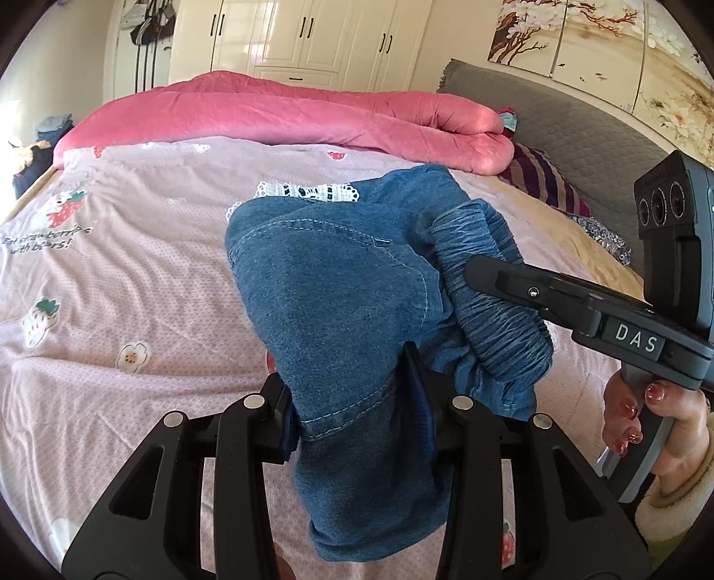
- If you measured from the camera, would the spot at column 209, row 111 or the spot at column 393, row 351 be closer?
- The spot at column 393, row 351.
- what is distance of the spot at column 377, row 490 to the camera
- The depth is 2.9 inches.
- I'd like the distance from the camera to the spot at column 371, row 200.
- Looks like 7.0 inches.
